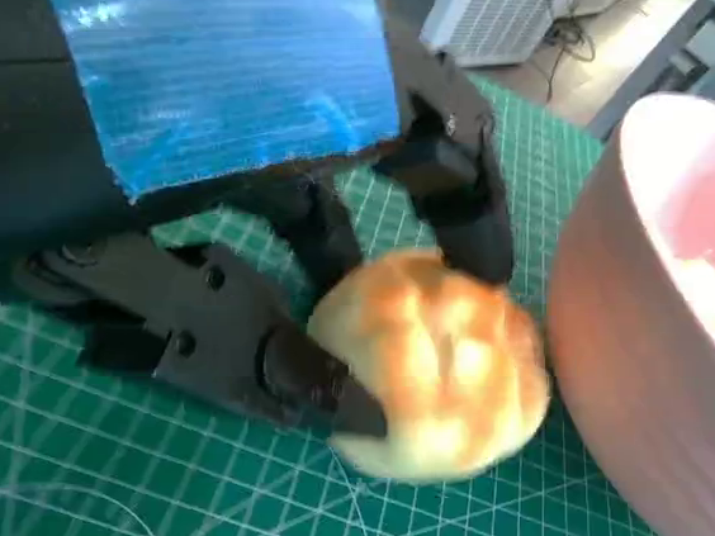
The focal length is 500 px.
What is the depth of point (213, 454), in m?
0.140
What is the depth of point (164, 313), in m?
0.084
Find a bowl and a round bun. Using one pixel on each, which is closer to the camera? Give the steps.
Bowl: at (691, 179), depth ≈ 22.2 cm
Round bun: at (438, 342), depth ≈ 13.7 cm
Compare the depths: 13.7 < 22.2
Closer: round bun
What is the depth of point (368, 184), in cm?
23.3
